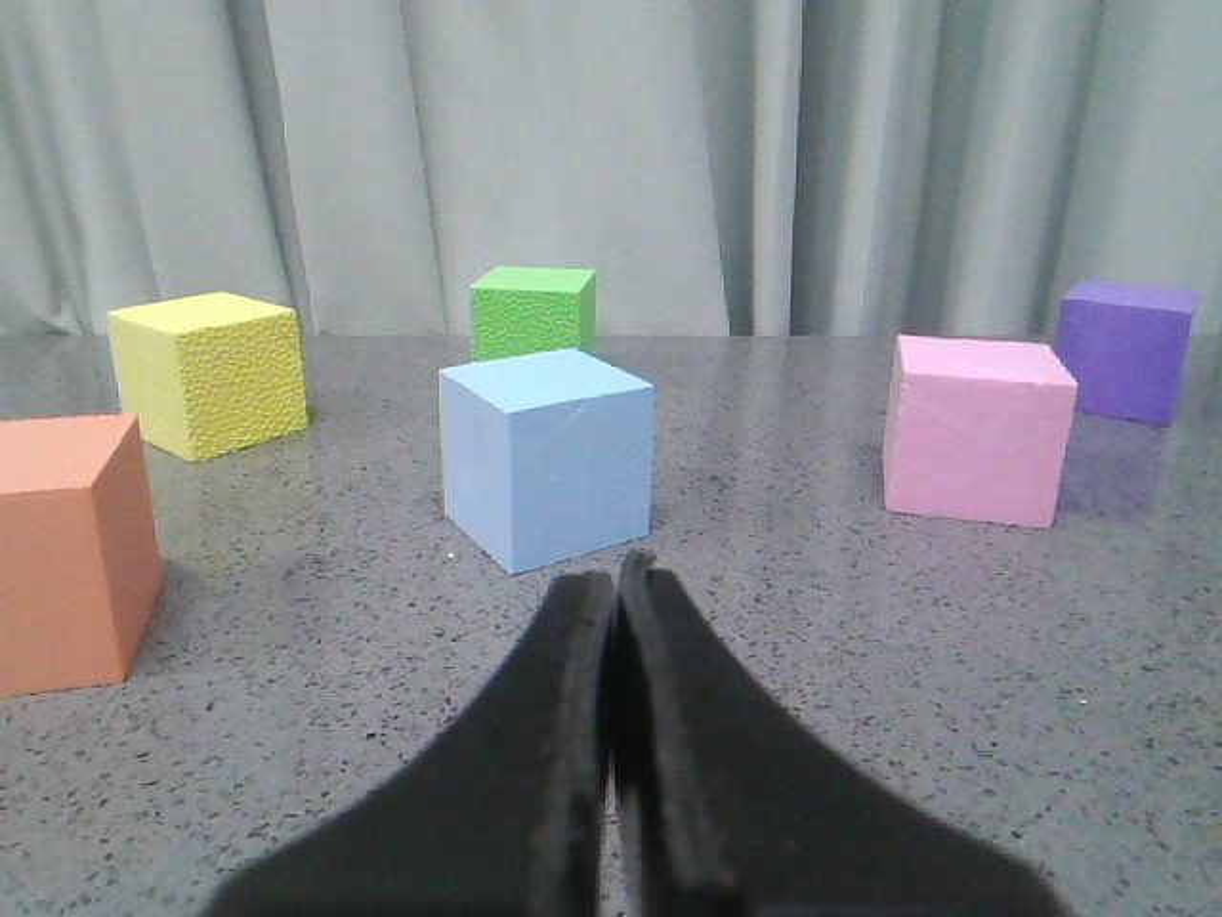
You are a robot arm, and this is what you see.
In camera coordinates, the yellow cube located at [210, 373] has a depth of 41.9 cm.
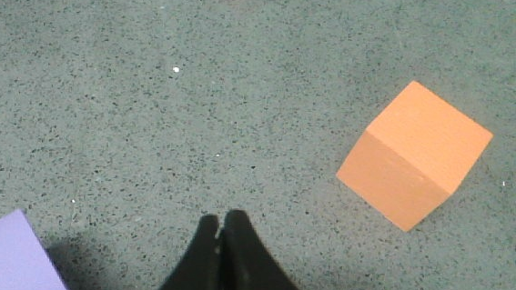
In camera coordinates, the orange cube located at [413, 155] has a depth of 26.7 cm.
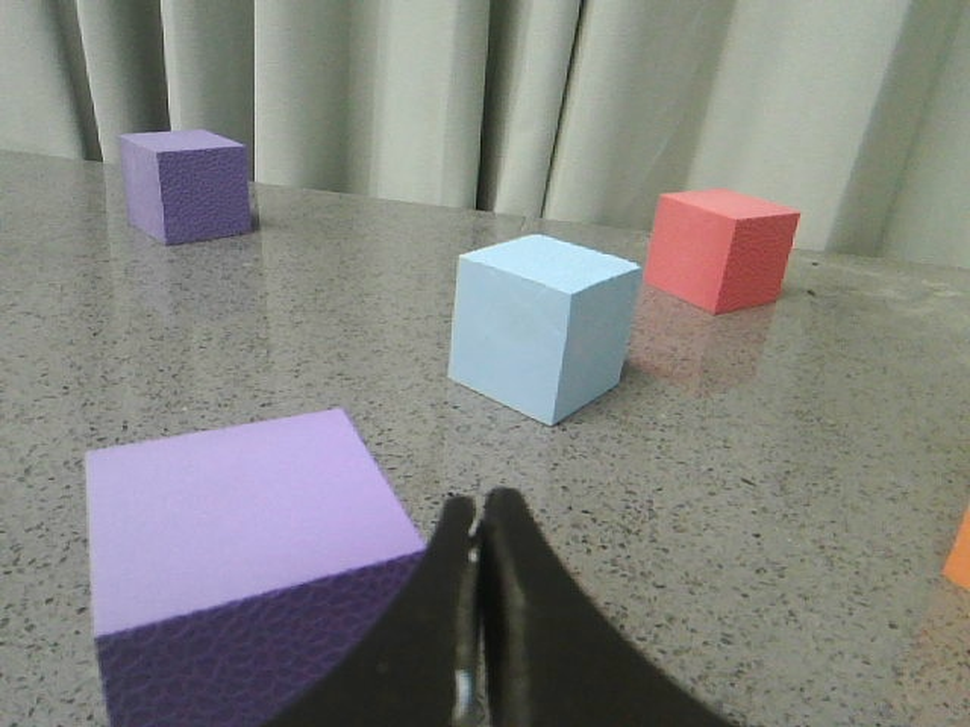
In camera coordinates, the blue block located at [543, 303] has a depth of 30.6 cm.
